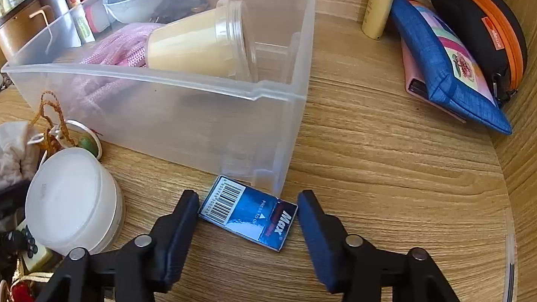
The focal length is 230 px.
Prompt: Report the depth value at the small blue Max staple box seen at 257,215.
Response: The small blue Max staple box seen at 257,215 sits about 4.6 inches away.

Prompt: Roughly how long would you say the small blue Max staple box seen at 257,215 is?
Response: Approximately 1.9 inches.

